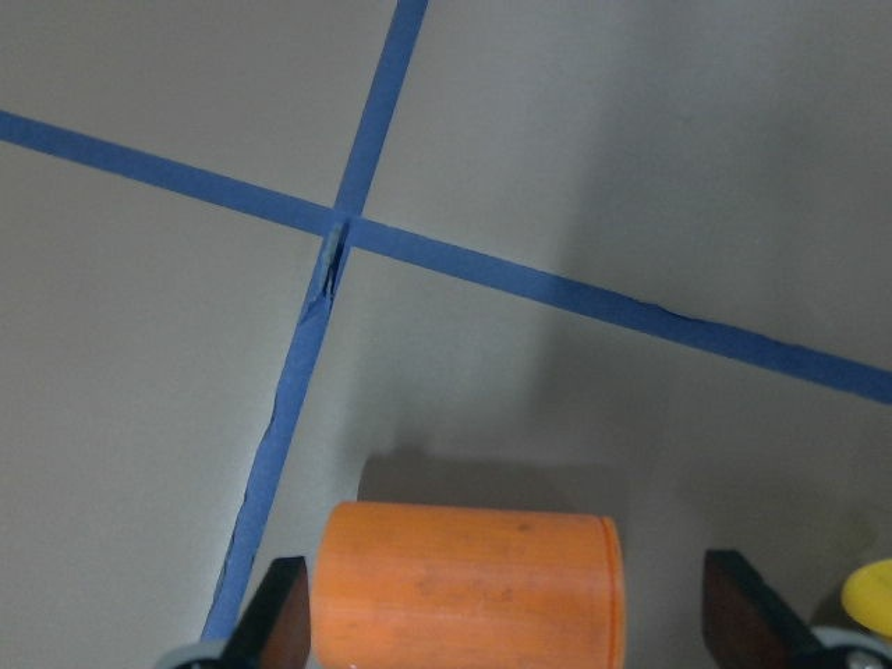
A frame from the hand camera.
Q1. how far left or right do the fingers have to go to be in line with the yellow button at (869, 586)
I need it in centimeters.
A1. 10.1 centimeters right.

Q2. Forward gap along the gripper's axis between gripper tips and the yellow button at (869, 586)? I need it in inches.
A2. Around 0.5 inches.

